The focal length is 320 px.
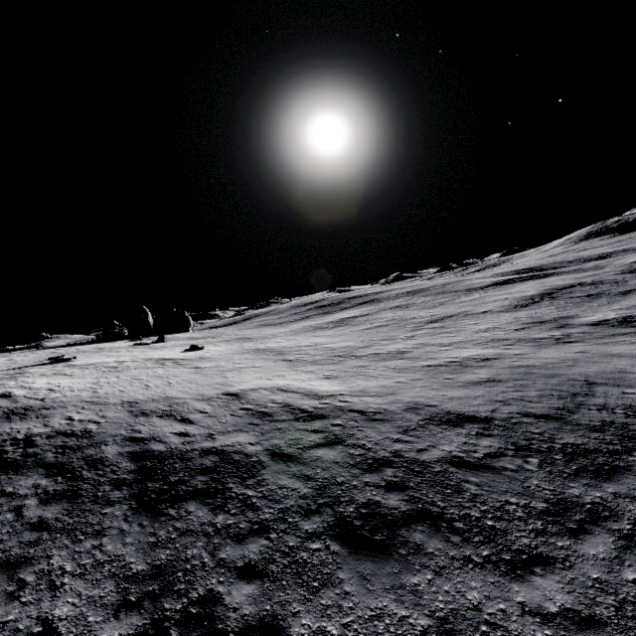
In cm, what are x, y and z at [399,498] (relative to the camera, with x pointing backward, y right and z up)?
(-834, 215, -473)

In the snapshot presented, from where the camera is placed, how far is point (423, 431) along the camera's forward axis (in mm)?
11453

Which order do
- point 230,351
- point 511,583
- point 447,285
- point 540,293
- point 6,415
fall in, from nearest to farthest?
point 511,583 < point 6,415 < point 230,351 < point 540,293 < point 447,285

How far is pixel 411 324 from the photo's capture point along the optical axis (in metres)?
36.1

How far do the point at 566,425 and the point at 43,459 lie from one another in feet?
58.2

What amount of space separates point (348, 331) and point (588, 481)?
32.6 m

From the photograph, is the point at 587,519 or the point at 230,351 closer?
the point at 587,519

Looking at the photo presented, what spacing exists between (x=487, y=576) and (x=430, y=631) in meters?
1.56

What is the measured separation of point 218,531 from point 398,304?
185 ft

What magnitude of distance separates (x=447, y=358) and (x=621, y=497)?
41.3 ft

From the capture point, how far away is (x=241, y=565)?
6.84m

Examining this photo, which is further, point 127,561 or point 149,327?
point 149,327

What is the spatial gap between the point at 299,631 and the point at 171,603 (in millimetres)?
2600

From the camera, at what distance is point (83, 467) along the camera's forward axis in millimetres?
10508

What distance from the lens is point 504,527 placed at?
280 inches

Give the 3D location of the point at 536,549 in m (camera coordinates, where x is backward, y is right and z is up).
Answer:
(-6.49, 4.45, -4.71)

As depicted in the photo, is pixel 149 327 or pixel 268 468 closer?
pixel 268 468

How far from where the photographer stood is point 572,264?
79.1 meters

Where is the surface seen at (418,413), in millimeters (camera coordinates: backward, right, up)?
(-12953, 4109, -3906)

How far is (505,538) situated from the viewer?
6840 mm

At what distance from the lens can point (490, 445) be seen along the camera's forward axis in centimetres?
1013

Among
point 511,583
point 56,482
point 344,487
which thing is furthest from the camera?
point 56,482

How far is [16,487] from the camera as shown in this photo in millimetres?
9547
